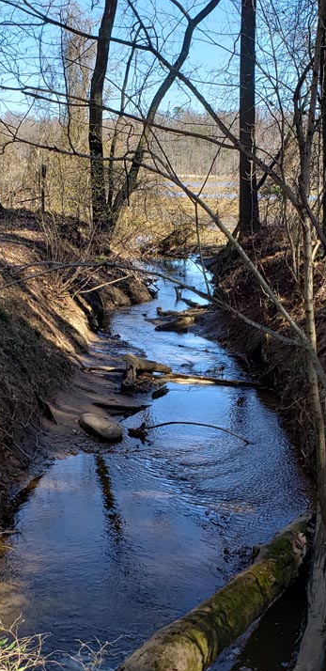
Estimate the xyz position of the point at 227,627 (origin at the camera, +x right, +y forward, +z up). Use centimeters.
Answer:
(48, 491, -218)

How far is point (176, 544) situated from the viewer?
6.85m

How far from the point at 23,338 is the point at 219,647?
6829 millimetres

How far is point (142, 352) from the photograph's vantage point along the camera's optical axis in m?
14.5

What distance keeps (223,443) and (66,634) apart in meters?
4.76

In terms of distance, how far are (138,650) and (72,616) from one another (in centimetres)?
131

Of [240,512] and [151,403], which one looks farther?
[151,403]

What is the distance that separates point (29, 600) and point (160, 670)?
1.95 meters

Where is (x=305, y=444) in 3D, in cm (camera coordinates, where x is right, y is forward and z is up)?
(195, 919, -150)

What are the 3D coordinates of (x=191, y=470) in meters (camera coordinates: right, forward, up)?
(0.36, 8.71, -1.74)

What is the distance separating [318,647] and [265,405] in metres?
6.70

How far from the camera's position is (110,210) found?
16972 millimetres

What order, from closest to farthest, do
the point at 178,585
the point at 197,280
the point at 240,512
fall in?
1. the point at 178,585
2. the point at 240,512
3. the point at 197,280

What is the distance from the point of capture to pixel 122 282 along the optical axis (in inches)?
792

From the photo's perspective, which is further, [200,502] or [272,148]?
[272,148]

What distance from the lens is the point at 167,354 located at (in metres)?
14.6

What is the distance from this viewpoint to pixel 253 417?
10.8 m

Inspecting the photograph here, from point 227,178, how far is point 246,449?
1378 cm

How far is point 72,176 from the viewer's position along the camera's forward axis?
57.7ft

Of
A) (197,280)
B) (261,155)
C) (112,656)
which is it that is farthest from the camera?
(197,280)

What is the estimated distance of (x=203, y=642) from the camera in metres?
4.61

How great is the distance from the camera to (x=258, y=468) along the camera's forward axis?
8786 millimetres
